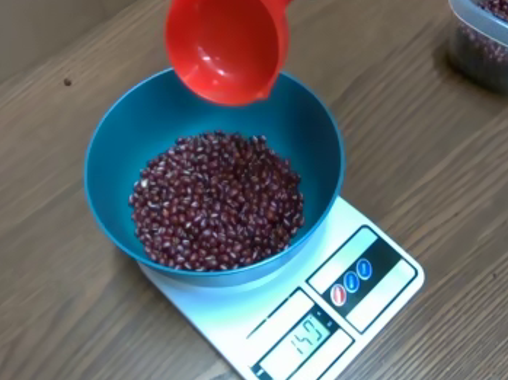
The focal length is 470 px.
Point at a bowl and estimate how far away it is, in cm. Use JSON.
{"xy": [159, 114], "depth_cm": 35.3}
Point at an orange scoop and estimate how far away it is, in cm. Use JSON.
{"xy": [226, 24], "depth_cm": 23.7}
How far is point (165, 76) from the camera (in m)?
0.334
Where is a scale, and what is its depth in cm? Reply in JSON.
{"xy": [291, 323], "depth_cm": 33.6}
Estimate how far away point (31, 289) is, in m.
0.382
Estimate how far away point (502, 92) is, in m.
0.435
